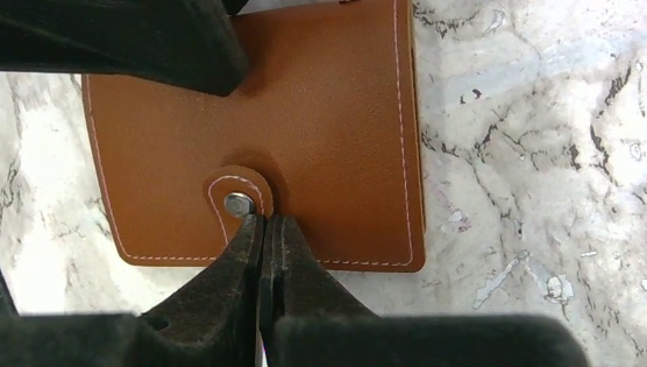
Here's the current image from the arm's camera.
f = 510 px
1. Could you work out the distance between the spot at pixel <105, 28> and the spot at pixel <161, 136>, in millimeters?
Straight line: 54 millimeters.
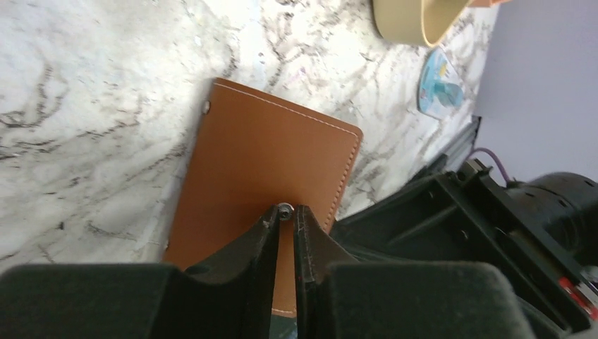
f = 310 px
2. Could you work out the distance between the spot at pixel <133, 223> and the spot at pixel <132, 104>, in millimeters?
Straight line: 56 millimeters.
